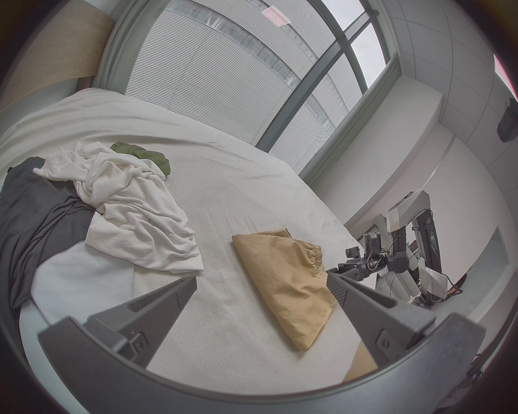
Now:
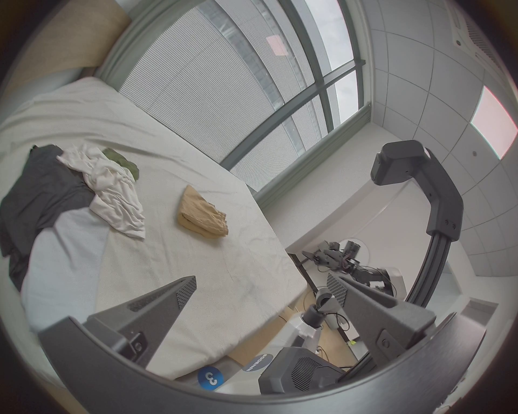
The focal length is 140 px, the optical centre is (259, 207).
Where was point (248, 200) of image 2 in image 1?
[298, 181]
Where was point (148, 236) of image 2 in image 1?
[208, 262]
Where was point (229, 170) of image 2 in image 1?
[268, 153]
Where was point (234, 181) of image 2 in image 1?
[278, 163]
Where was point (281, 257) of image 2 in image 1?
[351, 241]
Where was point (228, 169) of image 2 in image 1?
[267, 152]
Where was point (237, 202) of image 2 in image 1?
[291, 185]
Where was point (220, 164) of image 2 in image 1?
[257, 148]
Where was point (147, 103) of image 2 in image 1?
[161, 98]
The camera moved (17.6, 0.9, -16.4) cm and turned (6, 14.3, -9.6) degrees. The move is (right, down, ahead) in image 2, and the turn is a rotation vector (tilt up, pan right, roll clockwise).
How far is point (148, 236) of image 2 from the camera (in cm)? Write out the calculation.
In image 1: (208, 262)
Lens distortion: too large to triangulate
Estimated depth ≈ 35.0 cm
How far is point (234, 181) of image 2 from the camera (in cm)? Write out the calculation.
In image 1: (278, 163)
Lens distortion: small
With the camera's turn undone = (278, 163) rotated by (-6, -14.3, 9.6) degrees = (249, 180)
Shift in x = 249 − 234 = 15 px
Pixels from centre = 249 − 259 = -10 px
Depth = (focal length × move right − pixels from centre × move ahead) / shift = (140 × 17.6 − (-10) × (-16.4)) / 15 = (2464 − 164) / 15 = 2300 / 15 = 153.3 cm
